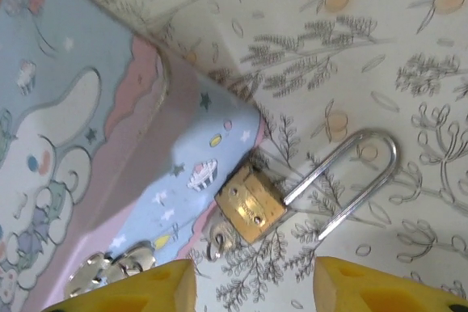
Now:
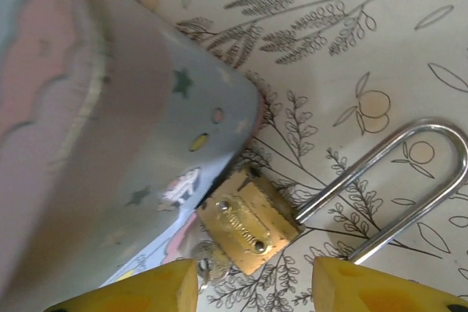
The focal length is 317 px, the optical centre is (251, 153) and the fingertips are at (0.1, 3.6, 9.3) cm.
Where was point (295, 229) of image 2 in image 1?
[282, 208]
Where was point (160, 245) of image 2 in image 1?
[189, 220]
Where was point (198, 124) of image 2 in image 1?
[215, 128]
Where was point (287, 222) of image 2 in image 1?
[277, 203]
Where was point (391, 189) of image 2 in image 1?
[349, 179]
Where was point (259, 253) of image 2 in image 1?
[257, 225]
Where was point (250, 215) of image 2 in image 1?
[251, 197]
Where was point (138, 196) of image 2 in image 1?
[176, 169]
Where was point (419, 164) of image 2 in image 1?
[367, 161]
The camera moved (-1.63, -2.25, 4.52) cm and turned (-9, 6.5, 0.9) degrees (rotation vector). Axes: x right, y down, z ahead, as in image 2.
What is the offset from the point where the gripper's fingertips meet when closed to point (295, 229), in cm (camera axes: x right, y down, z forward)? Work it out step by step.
Match in image 1: (282, 208)
Lens distortion: small
With the camera's turn undone = (282, 208) rotated by (9, -6.5, -0.9) degrees = (246, 157)
Shift in y = 157 − 229 = -72 px
Pixels from centre = 157 − 153 = 4 px
Depth = (focal length × move down − pixels from centre × move ahead) / shift = (317 × (-2.25) − 4 × 4.52) / (-72) = (-713.25 − 18.08) / (-72) = -731.33 / (-72) = 10.2 cm
Right of the camera = (x − centre x) × depth / focal length = (295 − 251) × 10.2 / 317 = 1.4 cm
Down from the camera = (y − centre y) × depth / focal length = (229 − 153) × 10.2 / 317 = 2.4 cm
Offset = (right, down, depth) − fingertips = (1.4, 2.4, 10.2) − (0.1, 3.6, 9.3) = (1.3, -1.2, 0.9) cm
Is that point where the fingertips would close? maybe
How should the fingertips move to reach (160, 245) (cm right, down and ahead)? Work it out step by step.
Match in image 1: (189, 220)
Lens distortion: small
With the camera's turn undone = (189, 220) rotated by (9, -6.5, -0.9) degrees = (153, 172)
Shift in y = 172 − 245 = -73 px
Pixels from centre = 172 − 153 = 19 px
Depth = (focal length × move down − pixels from centre × move ahead) / shift = (317 × (-2.25) − 19 × 4.52) / (-73) = (-713.25 − 85.88) / (-73) = -799.13 / (-73) = 10.9 cm
Right of the camera = (x − centre x) × depth / focal length = (160 − 251) × 10.9 / 317 = -3.1 cm
Down from the camera = (y − centre y) × depth / focal length = (245 − 153) × 10.9 / 317 = 3.2 cm
Offset = (right, down, depth) − fingertips = (-3.1, 3.2, 10.9) − (0.1, 3.6, 9.3) = (-3.2, -0.4, 1.6) cm
Is that point where the fingertips would close? no
